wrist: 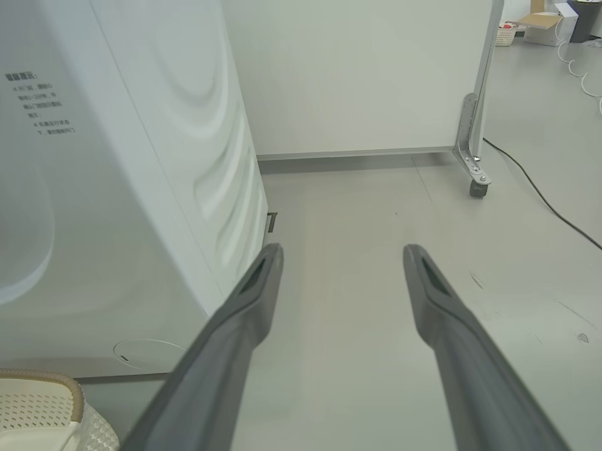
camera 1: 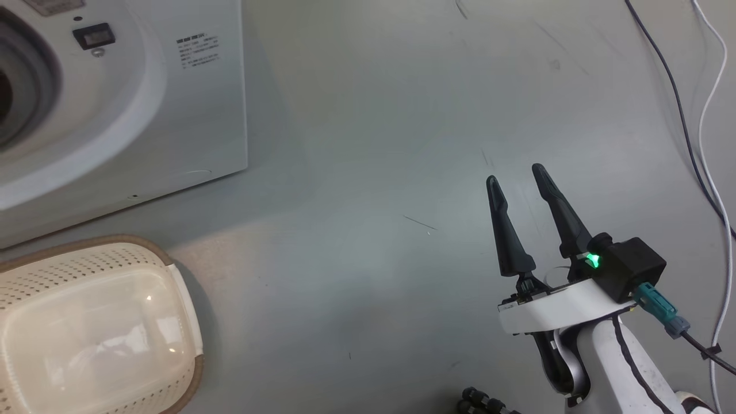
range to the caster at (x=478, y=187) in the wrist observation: 32in.
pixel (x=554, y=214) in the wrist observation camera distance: 29in.
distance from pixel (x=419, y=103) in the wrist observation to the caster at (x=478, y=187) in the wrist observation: 11in.
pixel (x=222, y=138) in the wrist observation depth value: 21in.
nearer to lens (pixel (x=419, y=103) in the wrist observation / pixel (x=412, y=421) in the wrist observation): Pixel (x=412, y=421) in the wrist observation.
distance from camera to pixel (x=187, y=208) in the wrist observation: 15in.
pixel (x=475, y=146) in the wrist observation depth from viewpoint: 36in.
